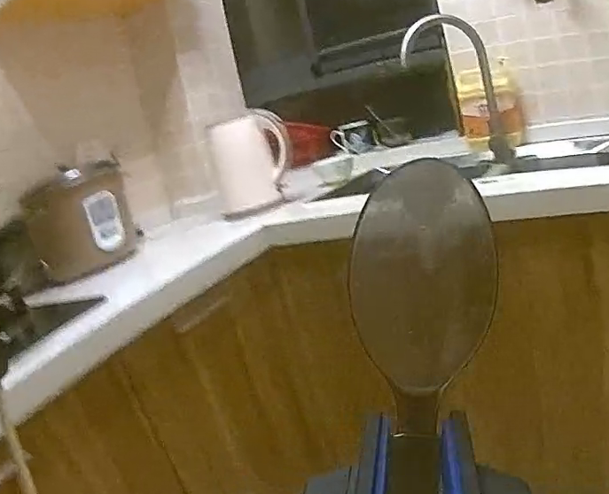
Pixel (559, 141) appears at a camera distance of 127.3 centimetres.
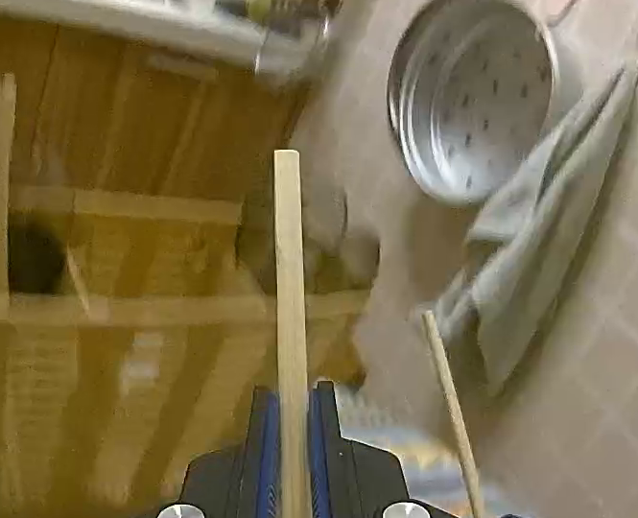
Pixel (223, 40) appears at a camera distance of 101.7 centimetres.
